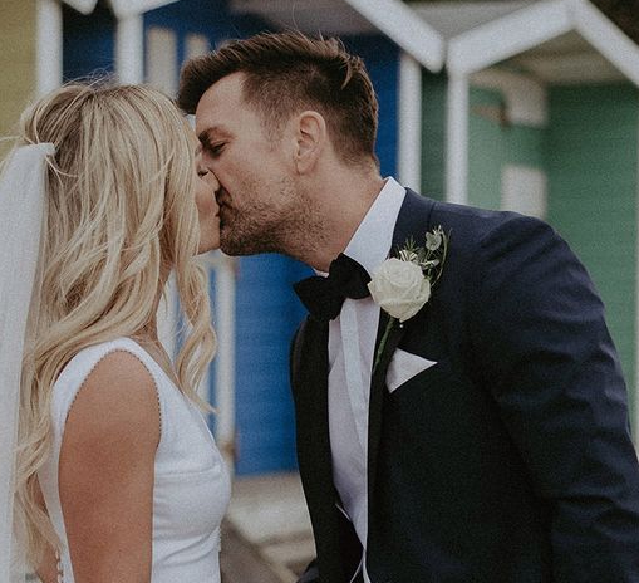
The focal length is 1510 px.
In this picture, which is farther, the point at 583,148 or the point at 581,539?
the point at 583,148

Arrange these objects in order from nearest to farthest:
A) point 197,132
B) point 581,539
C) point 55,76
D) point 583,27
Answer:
point 581,539 < point 197,132 < point 55,76 < point 583,27

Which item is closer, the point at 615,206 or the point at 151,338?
the point at 151,338

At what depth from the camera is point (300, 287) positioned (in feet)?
8.96

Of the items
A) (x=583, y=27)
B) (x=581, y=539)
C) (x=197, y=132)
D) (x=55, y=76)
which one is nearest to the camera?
(x=581, y=539)

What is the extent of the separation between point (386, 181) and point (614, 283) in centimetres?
757

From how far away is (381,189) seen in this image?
112 inches

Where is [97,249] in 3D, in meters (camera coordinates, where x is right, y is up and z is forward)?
(-0.36, 0.07, 2.41)

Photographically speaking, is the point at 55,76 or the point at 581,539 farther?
the point at 55,76

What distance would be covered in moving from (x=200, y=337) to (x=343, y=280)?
278 mm

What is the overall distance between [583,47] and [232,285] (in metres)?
3.01

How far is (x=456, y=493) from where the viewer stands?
250 centimetres

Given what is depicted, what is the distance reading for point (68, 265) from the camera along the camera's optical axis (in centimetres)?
244

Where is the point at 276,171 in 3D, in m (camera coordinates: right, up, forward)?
(-0.08, 0.23, 2.87)

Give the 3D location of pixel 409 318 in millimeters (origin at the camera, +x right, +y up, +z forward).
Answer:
(153, -46, 2562)

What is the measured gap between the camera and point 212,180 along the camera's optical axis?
9.54ft

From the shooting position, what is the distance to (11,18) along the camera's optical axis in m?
6.28

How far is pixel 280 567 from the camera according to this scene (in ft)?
22.4

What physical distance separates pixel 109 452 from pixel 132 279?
12.0 inches

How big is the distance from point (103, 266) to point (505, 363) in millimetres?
664

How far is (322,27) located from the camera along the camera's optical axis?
8.20m

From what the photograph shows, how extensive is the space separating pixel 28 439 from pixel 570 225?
8.23 metres

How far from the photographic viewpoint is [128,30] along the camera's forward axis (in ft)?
21.2
